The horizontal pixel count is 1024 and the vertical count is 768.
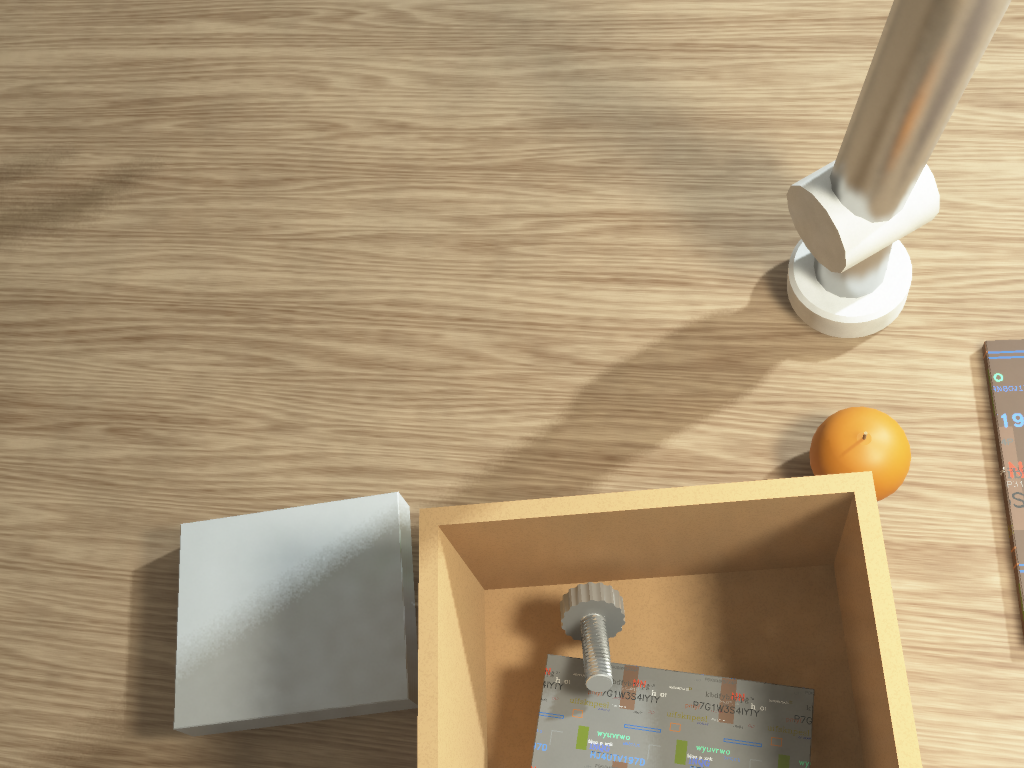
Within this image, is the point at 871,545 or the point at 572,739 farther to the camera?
the point at 572,739

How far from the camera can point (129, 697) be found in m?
0.951

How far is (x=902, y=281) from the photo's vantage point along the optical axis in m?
0.952

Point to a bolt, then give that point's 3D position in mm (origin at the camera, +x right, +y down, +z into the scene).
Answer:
(593,626), at (60, 177, 850)

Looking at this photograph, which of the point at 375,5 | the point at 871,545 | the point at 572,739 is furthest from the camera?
the point at 375,5

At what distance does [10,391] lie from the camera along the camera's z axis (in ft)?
3.602

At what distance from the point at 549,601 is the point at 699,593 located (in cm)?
11.8

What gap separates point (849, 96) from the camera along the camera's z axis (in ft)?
3.539

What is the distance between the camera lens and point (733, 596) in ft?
2.951

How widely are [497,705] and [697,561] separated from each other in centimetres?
19.0

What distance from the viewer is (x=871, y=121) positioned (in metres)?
0.733

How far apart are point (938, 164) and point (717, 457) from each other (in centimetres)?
34.0

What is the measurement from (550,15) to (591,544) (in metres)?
0.600

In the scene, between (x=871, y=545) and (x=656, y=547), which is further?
(x=656, y=547)

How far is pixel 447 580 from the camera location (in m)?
0.800

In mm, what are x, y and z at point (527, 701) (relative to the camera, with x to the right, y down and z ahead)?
(12, 243, 892)

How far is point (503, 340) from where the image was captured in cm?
103.2

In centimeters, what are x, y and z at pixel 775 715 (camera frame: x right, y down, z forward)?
(18.4, 23.1, 81.0)
